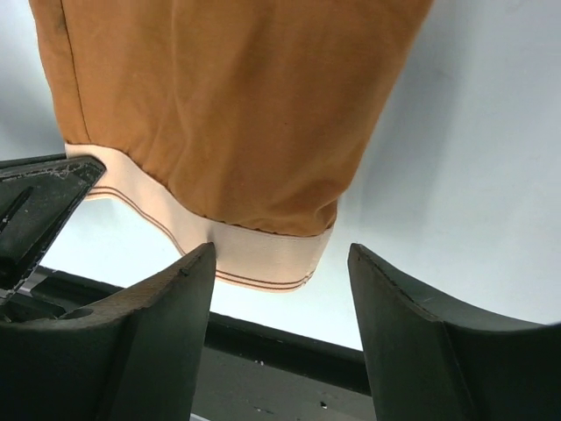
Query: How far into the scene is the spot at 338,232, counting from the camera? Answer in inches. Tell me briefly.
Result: From the viewpoint of this photo, the spot at 338,232 is 6.5 inches away.
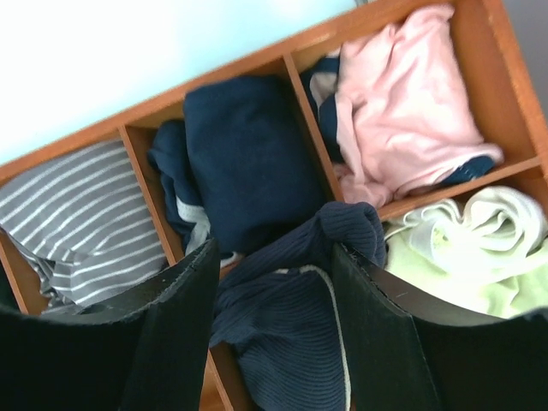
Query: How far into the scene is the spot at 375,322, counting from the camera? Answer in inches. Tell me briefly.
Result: From the viewpoint of this photo, the spot at 375,322 is 3.3 inches away.
